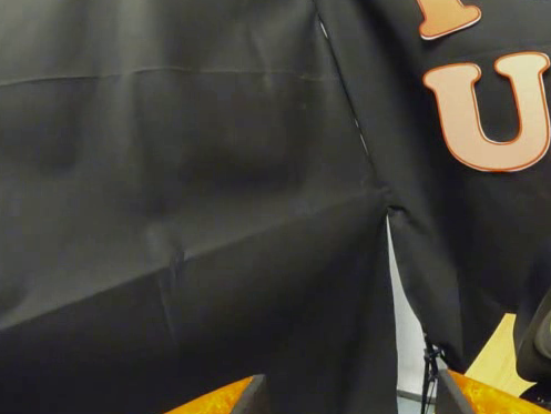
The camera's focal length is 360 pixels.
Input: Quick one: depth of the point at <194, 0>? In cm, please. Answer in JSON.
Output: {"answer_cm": 69.7}
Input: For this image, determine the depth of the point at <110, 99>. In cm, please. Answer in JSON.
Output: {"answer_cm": 54.4}
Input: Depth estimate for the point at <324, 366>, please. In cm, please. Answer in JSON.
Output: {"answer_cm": 88.5}
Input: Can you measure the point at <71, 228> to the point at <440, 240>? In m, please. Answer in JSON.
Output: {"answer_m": 0.944}
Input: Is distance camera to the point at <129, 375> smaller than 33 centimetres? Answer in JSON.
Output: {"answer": false}
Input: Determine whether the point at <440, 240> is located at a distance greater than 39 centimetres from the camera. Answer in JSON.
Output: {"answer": true}
